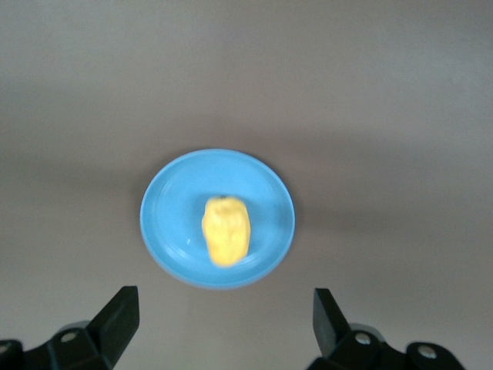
<question>Please tell me if, in the camera image, the end effector must shift up or down to be aimed at the plate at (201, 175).</question>
<answer>up</answer>
<question>How much further along its pointing direction must the tool tip go to reach the level of the plate? Measure in centimetres.</question>
<answer>22.5cm</answer>
<question>The plate sits on which side of the fingers, left or right?</question>
<answer>left</answer>
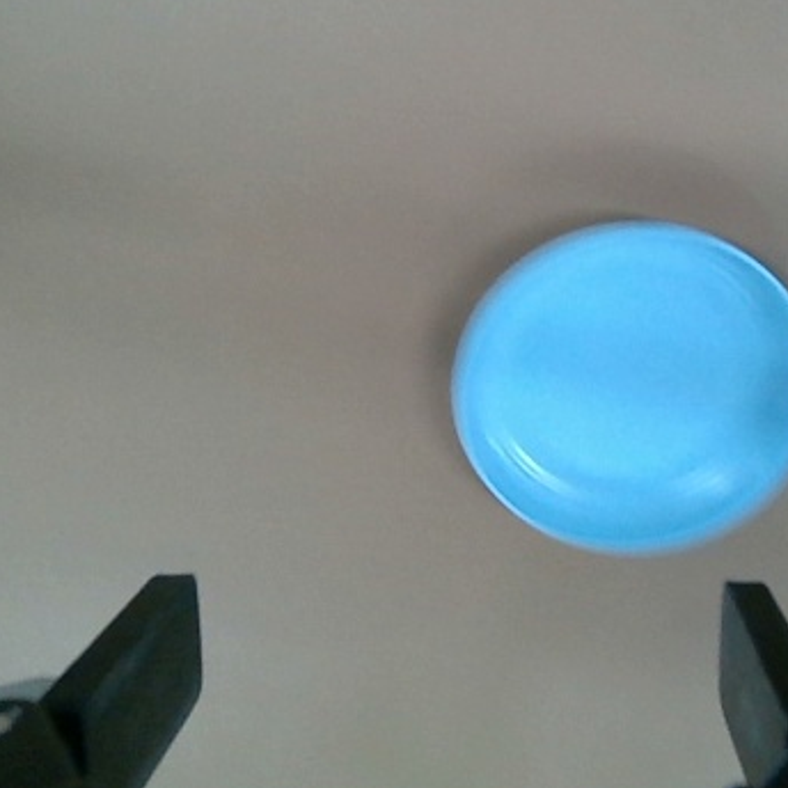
<question>How much further along its pointing direction must the tool tip go to reach the level of the plate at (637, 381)? Measure in centimetres.</question>
<answer>34.3cm</answer>
<question>The plate sits on which side of the fingers, left or right?</question>
<answer>right</answer>
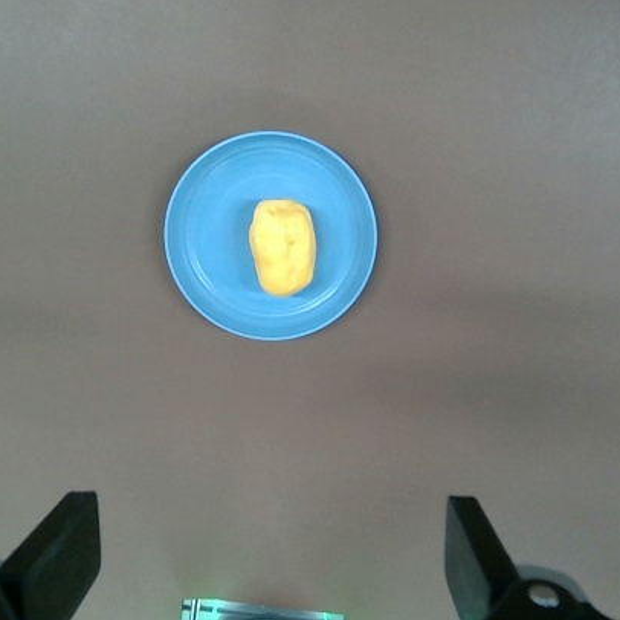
<question>How much further along its pointing direction must the tool tip go to reach the level of the plate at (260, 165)? Measure in centimetres.</question>
<answer>41.1cm</answer>
<question>The plate sits on which side of the fingers, left or right?</question>
<answer>left</answer>
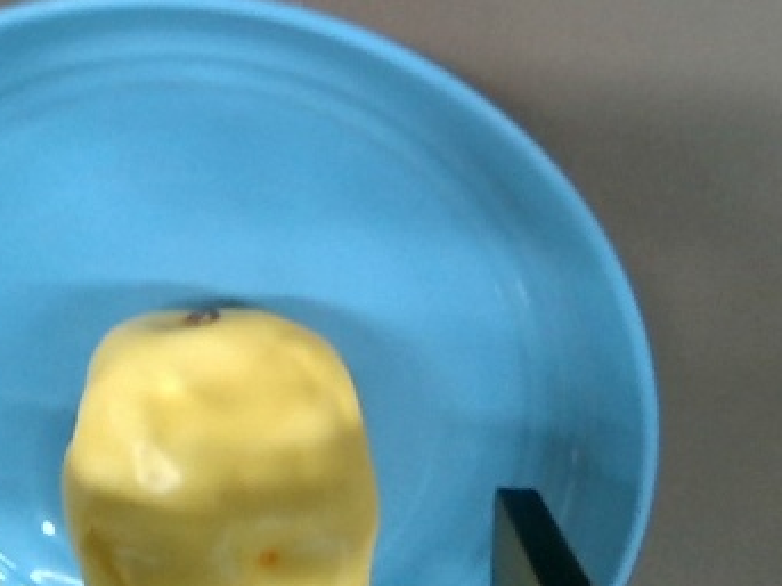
<question>How much further along its pointing direction must the tool tip go to reach the level of the plate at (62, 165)? Measure in centimetres.</question>
<answer>2.8cm</answer>
<question>The plate sits on which side of the fingers, left or right?</question>
<answer>left</answer>
